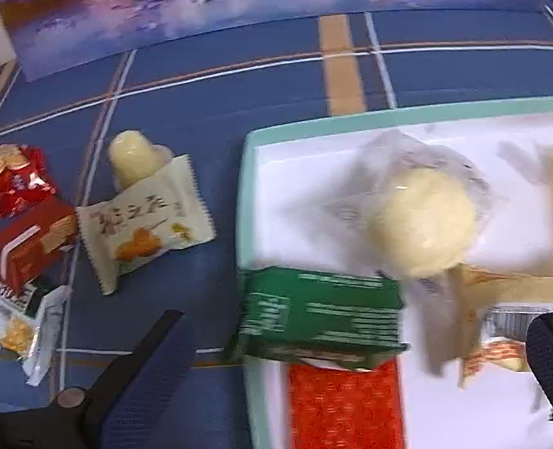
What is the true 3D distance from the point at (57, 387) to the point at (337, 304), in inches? 7.6
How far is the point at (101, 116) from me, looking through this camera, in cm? 32.4
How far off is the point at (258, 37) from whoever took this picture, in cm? 33.3
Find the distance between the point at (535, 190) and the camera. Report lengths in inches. 8.4
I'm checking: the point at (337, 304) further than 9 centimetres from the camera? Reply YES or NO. YES
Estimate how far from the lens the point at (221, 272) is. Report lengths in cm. 23.3
